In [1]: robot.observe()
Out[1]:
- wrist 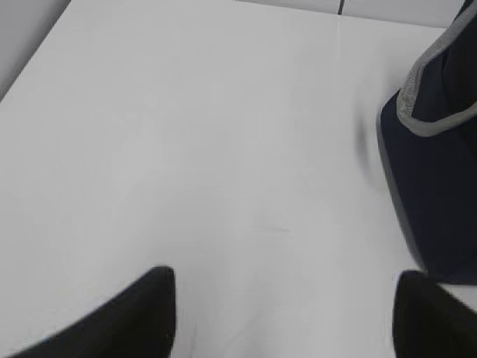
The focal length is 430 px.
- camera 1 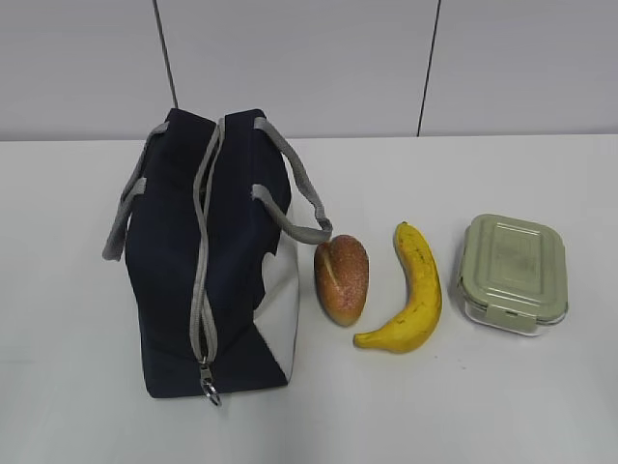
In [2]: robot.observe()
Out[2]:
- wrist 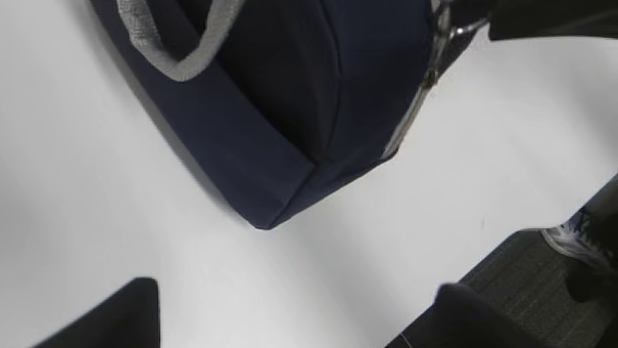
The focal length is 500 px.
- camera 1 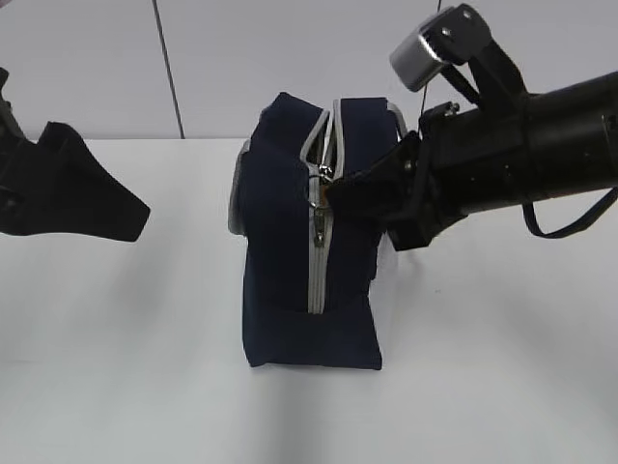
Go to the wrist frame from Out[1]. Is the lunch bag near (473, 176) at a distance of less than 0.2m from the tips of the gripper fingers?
Nope.
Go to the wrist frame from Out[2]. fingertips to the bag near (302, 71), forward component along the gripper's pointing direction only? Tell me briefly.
0.12m.
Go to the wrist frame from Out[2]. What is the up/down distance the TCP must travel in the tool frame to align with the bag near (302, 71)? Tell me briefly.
You need 0.05m up.
